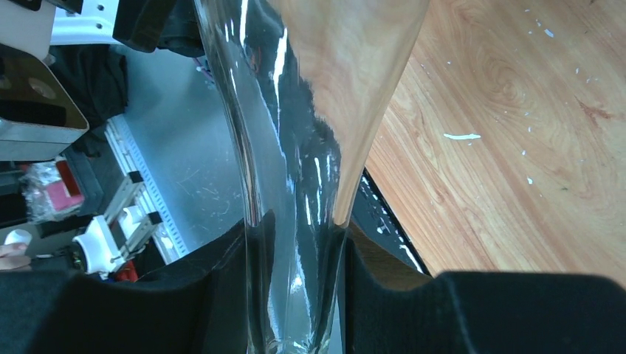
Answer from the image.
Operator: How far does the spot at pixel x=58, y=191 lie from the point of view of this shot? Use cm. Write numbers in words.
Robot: Three hundred twelve centimetres.
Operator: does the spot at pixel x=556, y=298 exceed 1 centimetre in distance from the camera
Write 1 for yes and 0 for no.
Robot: 1
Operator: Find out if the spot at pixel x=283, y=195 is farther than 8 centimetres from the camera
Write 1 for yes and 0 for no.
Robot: 1
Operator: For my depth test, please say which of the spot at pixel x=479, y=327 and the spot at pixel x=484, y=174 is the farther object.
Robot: The spot at pixel x=484, y=174.
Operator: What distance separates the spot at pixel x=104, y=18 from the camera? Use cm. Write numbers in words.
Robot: Thirty-three centimetres.
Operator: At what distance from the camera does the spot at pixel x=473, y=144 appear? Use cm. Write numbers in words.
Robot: Thirty-one centimetres.
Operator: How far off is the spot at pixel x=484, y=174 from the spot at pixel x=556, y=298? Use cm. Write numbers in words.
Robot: Thirty-one centimetres.
